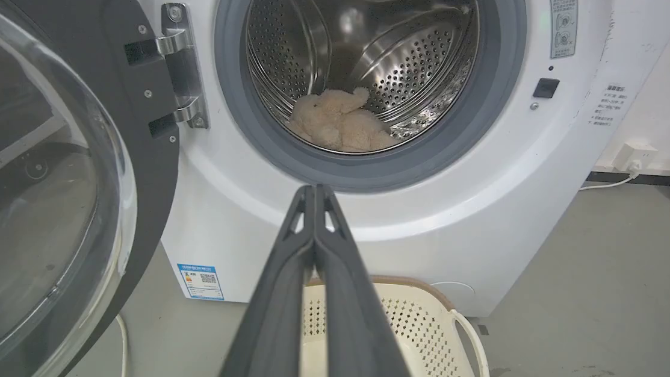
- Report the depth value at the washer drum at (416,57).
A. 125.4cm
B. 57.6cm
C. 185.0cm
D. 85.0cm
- B
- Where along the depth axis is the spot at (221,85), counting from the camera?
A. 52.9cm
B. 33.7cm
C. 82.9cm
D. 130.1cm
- B
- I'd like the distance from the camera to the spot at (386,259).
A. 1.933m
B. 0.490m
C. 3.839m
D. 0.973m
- B
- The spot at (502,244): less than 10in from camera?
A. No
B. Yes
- A
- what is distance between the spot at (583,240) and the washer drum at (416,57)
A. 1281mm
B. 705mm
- B
